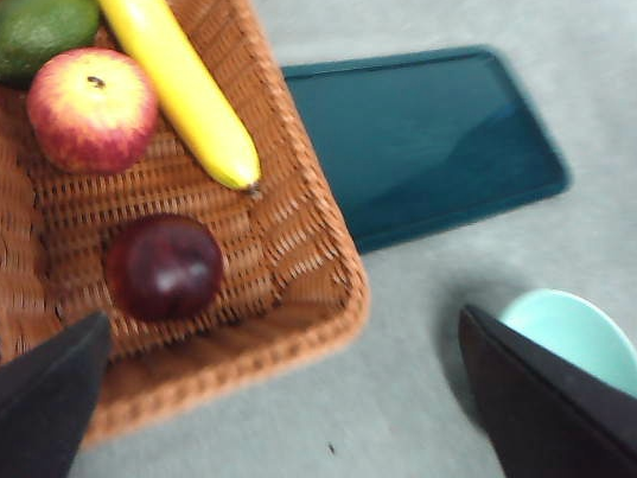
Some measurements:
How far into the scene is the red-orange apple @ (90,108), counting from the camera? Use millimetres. 286 mm
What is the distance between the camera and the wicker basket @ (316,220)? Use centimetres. 32.8 cm
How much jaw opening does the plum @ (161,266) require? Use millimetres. 60 mm
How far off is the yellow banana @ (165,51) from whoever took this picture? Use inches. 13.5 in
